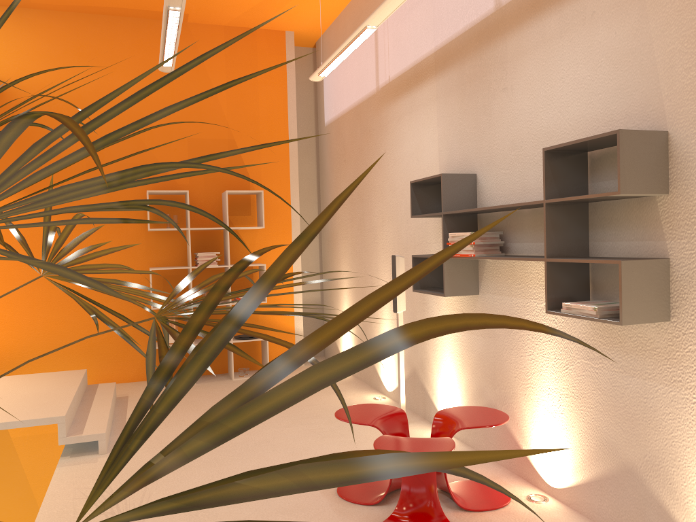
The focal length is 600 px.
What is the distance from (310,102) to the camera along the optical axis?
7.50 m

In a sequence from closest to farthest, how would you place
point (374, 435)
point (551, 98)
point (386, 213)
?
point (551, 98) < point (374, 435) < point (386, 213)

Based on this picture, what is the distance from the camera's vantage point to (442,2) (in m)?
4.26

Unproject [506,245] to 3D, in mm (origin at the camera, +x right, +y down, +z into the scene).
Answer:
(955, -96, 3625)

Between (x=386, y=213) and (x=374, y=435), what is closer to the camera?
(x=374, y=435)

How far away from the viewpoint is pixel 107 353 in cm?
633

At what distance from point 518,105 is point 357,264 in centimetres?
300

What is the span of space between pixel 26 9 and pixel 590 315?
611cm

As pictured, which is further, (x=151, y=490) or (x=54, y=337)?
(x=54, y=337)

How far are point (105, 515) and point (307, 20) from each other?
5259 mm

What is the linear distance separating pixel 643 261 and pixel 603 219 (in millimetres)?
442

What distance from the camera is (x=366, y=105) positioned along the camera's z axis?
575 cm

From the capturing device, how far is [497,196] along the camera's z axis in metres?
3.70

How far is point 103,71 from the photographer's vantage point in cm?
626

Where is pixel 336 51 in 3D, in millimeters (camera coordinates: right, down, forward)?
(-82, -1537, 4431)

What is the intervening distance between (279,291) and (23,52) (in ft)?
11.7

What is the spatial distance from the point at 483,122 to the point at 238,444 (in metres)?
2.78

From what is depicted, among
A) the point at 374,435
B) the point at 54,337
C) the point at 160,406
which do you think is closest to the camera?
the point at 160,406

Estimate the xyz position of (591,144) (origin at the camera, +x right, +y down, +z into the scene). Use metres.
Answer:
(1.09, -0.52, 2.69)

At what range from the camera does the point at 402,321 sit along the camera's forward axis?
4665 mm

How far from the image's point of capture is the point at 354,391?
5.76 m

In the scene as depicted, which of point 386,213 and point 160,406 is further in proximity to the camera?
point 386,213

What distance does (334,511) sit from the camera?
10.5 ft
